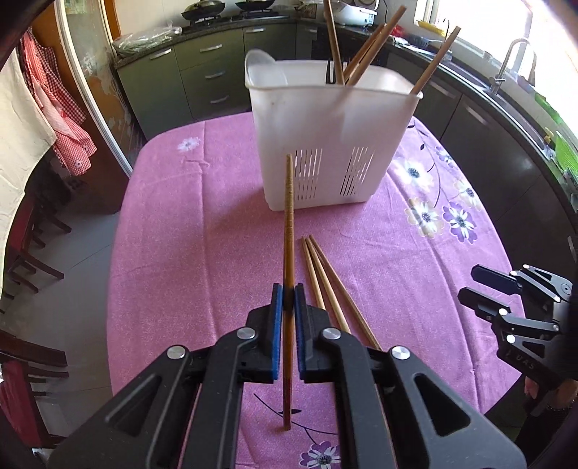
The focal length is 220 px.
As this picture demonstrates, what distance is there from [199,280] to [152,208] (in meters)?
0.137

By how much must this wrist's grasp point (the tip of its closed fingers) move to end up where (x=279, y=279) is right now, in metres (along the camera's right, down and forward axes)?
(-0.007, 0.009, 0.094)

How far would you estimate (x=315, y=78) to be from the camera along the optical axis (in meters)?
0.167

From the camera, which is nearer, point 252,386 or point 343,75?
point 343,75

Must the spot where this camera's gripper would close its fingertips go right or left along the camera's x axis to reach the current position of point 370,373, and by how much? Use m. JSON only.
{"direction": "right", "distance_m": 0.026}

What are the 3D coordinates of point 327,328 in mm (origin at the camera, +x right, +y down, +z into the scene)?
(16, 36, 81)

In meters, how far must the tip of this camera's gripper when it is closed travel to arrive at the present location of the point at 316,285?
0.092

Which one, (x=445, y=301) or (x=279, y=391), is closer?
(x=279, y=391)

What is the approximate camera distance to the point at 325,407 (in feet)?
0.531

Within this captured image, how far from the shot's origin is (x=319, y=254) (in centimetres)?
23.7

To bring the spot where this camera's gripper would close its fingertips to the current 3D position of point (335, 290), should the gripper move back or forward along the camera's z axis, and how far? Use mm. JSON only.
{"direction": "forward", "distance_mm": 88}

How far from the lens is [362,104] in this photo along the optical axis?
5.47 inches

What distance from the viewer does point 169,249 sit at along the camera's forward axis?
0.789 feet

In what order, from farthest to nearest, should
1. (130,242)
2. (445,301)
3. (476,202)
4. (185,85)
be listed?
(185,85) → (476,202) → (130,242) → (445,301)

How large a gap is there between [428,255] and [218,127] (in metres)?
0.389

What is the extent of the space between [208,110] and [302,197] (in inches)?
64.93

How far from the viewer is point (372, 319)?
0.203 metres

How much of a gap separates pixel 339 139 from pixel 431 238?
184 millimetres

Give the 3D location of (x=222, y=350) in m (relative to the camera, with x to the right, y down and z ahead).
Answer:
(-0.022, 0.039, 0.067)

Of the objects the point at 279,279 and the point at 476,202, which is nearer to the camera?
the point at 279,279

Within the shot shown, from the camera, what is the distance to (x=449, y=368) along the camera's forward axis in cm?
16.8

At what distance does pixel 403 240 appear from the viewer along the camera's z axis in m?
0.245

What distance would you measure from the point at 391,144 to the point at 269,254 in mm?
169

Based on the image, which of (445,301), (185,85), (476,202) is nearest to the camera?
(445,301)

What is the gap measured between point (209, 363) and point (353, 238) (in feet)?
0.710

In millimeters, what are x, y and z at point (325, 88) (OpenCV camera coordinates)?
(26, -101, 126)

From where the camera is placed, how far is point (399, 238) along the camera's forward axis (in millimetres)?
247
